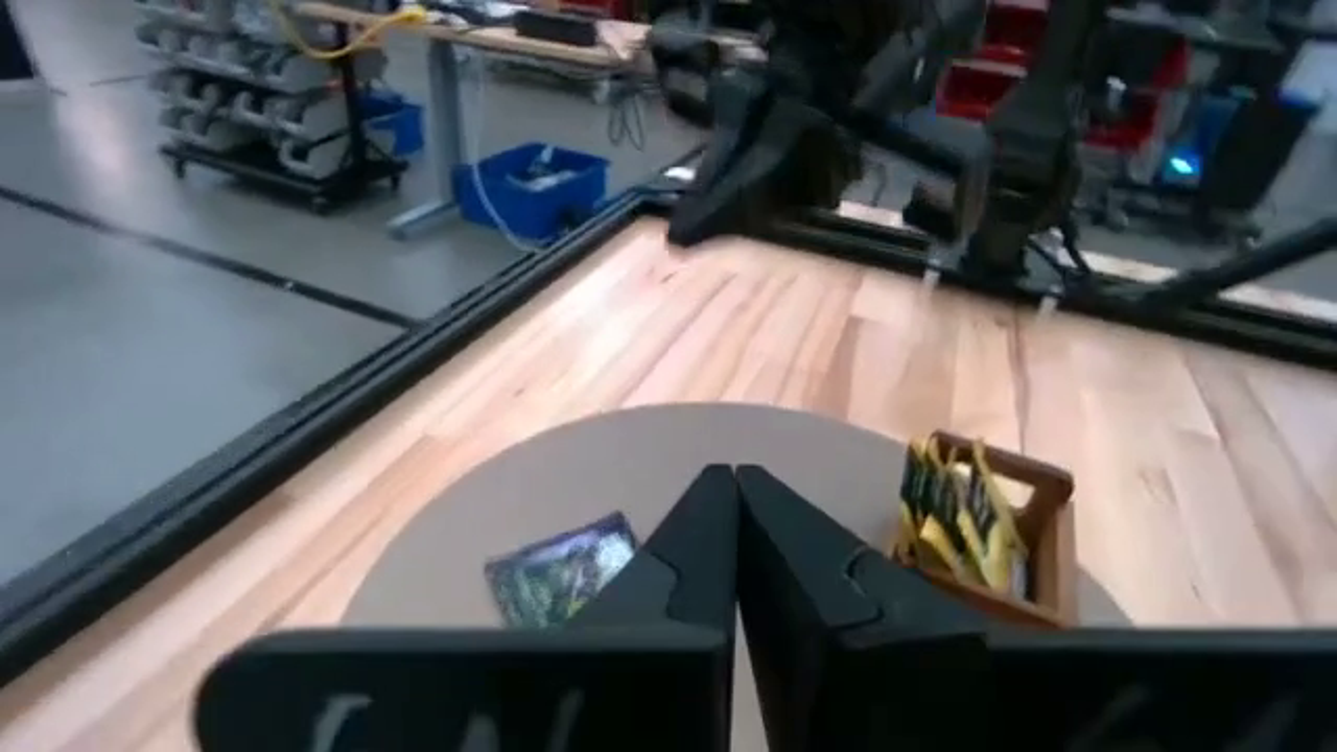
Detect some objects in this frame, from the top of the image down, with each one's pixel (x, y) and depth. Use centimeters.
- red chair: [1141, 109]; 299.6 cm
- blue plastic bin: [383, 111]; 306.2 cm
- blue plastic bin: [542, 214]; 260.2 cm
- round gray mat: [634, 462]; 40.1 cm
- wooden workbench: [1206, 477]; 43.7 cm
- yellow black packet: [913, 479]; 30.9 cm
- wooden box: [1045, 523]; 32.9 cm
- yellow black packet: [987, 527]; 30.1 cm
- dark printed card: [544, 583]; 31.2 cm

